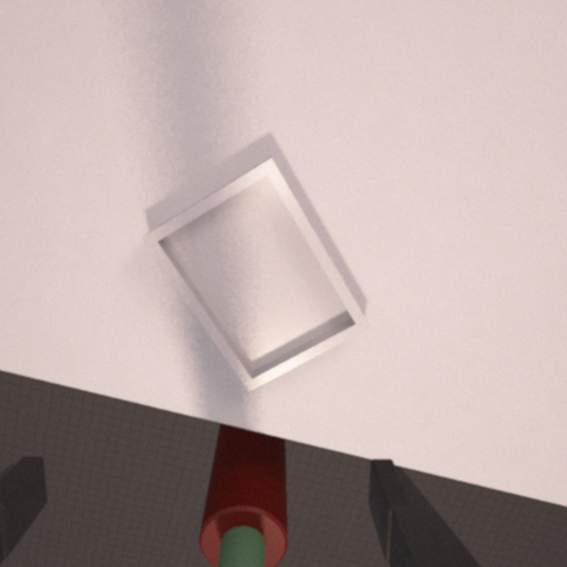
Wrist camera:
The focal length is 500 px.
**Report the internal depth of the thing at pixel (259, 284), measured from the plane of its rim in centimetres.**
1.5cm

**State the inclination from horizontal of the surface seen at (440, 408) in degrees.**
0°

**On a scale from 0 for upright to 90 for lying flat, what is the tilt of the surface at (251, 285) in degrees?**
90°

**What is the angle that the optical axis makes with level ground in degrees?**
71°

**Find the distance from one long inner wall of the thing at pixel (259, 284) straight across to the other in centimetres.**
10.2cm

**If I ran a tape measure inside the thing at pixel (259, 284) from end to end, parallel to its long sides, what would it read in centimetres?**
14.4cm

